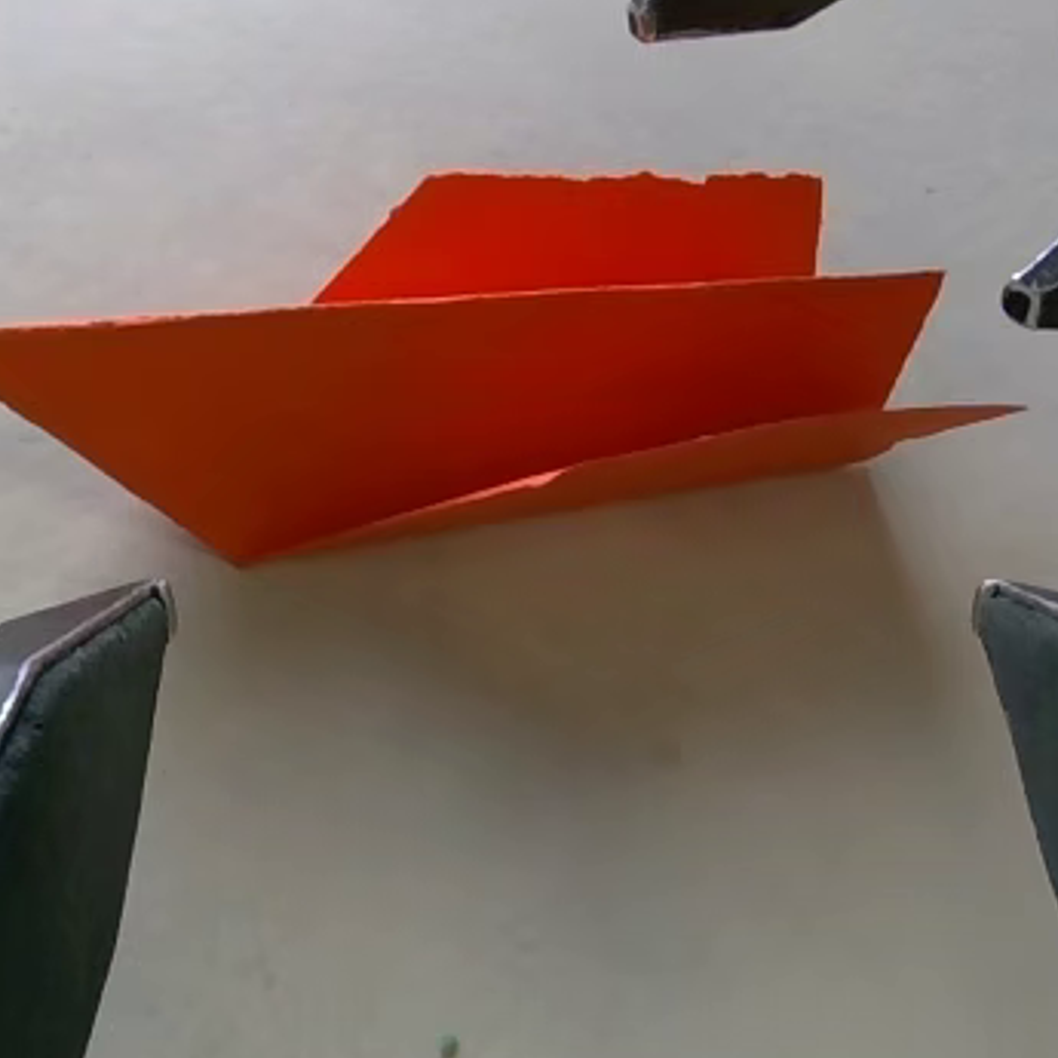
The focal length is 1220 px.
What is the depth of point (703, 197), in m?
0.188
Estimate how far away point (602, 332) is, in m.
0.160
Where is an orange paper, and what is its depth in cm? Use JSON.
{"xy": [541, 341], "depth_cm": 15.7}
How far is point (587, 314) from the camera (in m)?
0.156
